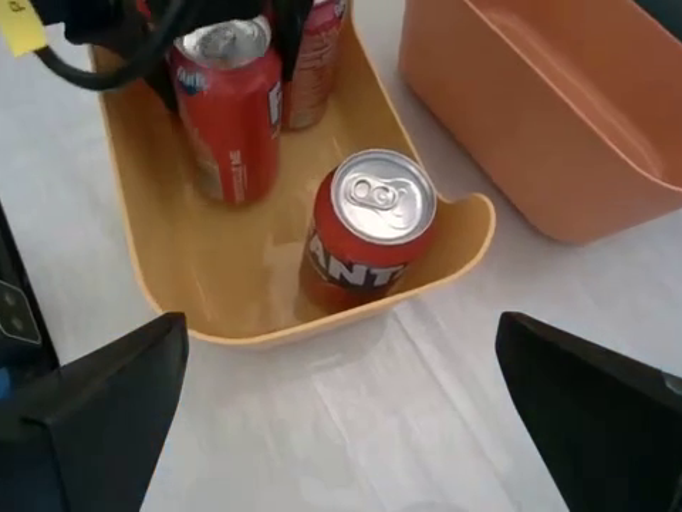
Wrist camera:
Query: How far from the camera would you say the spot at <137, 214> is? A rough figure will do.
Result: about 237 millimetres
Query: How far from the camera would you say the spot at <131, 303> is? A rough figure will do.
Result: about 318 millimetres
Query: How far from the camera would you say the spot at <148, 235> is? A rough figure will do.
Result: about 249 millimetres
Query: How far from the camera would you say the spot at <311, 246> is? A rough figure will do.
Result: about 272 millimetres
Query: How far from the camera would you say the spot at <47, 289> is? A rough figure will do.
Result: about 313 millimetres
